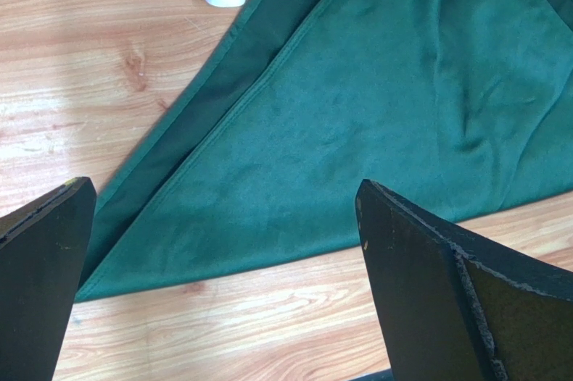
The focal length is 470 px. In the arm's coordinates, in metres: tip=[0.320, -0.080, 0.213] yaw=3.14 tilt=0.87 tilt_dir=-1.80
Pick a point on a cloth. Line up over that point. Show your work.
Cloth: at (409, 77)
Going straight down, the gripper lands at: (154, 147)
Gap right in the picture ≈ 0.214 m
Gap up in the picture ≈ 0.058 m
Picture right, in the arm's axes = (cos(yaw), sin(yaw)) = (cos(3.14), sin(3.14)) = (-1.000, 0.002)
Picture up, in the arm's axes = (-sin(yaw), cos(yaw)) = (-0.002, -1.000)
Move = gap right · picture right + gap up · picture up = 0.214 · (-1.000, 0.002) + 0.058 · (-0.002, -1.000) = (-0.214, -0.058) m
Target = tip + move = (0.320, -0.080) + (-0.214, -0.058) = (0.106, -0.138) m
Distance to move = √((-0.214)² + (-0.058)²) = 0.222 m
Already lined up (within 0.02 m)? 0.222 ≥ 0.02, so no
